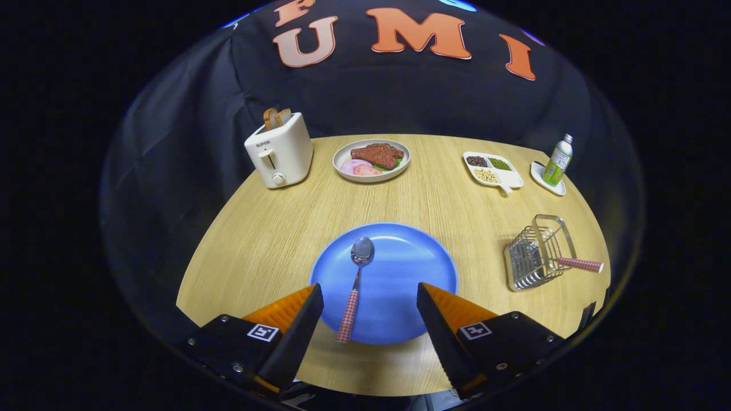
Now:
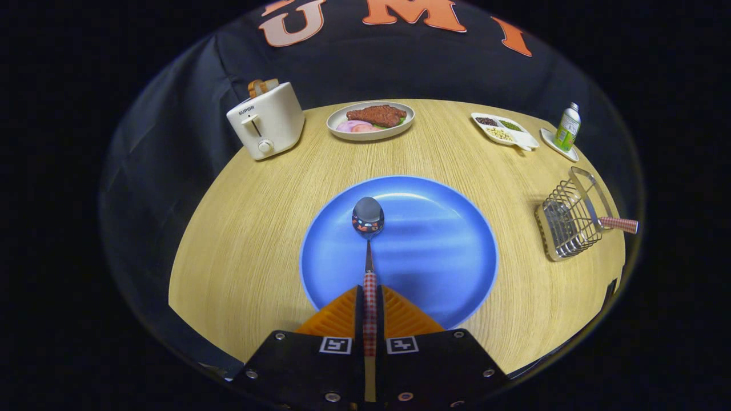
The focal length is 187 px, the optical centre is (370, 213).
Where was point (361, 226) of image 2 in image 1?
[356, 259]
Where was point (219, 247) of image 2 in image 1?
[236, 263]
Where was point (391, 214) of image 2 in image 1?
[380, 252]
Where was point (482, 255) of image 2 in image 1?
[445, 285]
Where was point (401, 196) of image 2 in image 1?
[389, 238]
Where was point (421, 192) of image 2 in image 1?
[405, 236]
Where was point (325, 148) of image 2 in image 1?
[330, 185]
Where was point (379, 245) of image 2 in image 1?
[367, 272]
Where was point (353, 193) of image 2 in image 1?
[352, 234]
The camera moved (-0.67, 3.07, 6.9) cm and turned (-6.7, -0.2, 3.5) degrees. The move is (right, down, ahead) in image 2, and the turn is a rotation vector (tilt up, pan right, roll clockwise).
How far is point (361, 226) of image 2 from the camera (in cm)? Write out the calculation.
Match in image 1: (356, 259)
Lens distortion: too large to triangulate
Estimated depth ~ 20.1 cm
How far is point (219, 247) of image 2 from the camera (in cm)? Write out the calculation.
Match in image 1: (236, 263)
Lens distortion: too large to triangulate
Estimated depth ~ 22.9 cm
